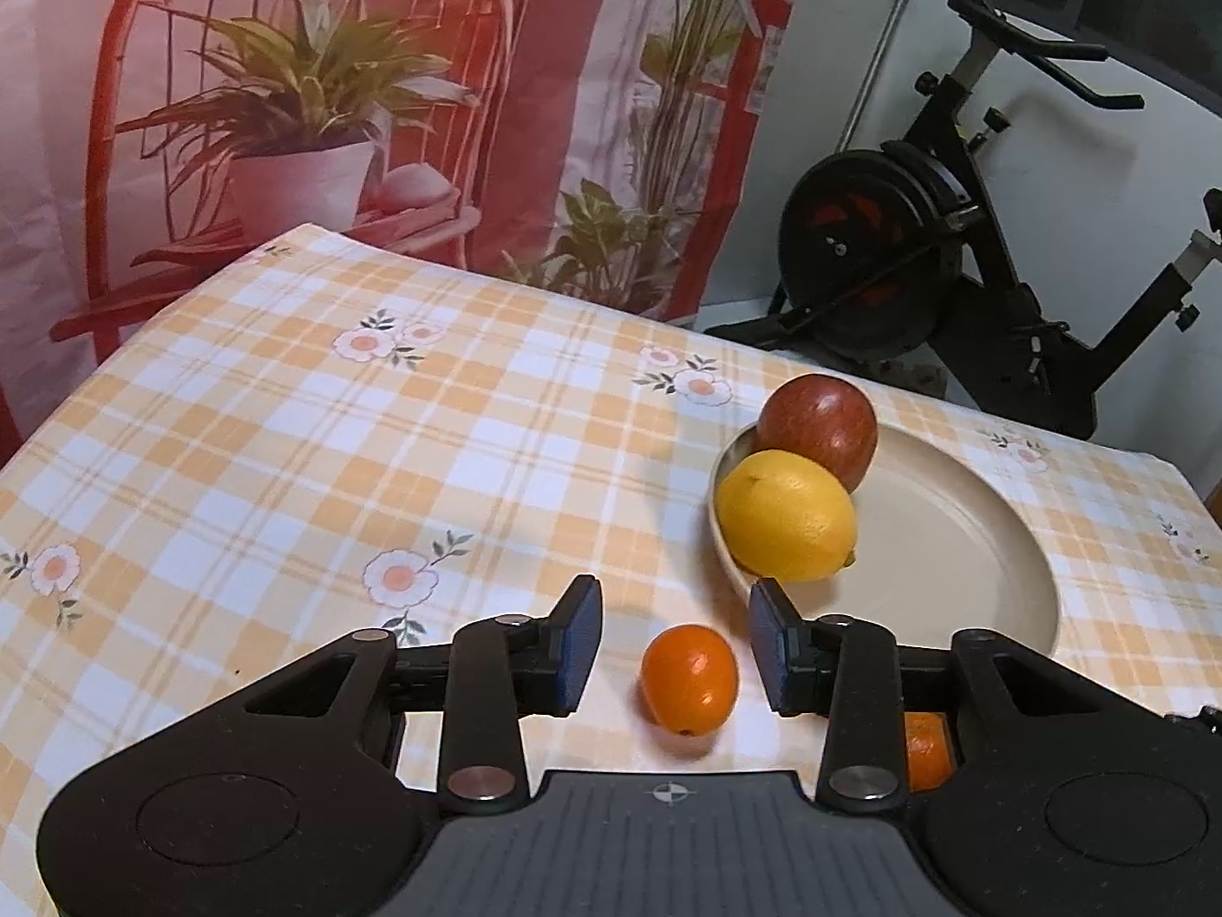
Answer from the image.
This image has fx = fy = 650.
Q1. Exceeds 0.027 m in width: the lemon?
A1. Yes

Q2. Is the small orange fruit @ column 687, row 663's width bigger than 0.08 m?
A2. No

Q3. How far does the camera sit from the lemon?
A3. 0.262 m

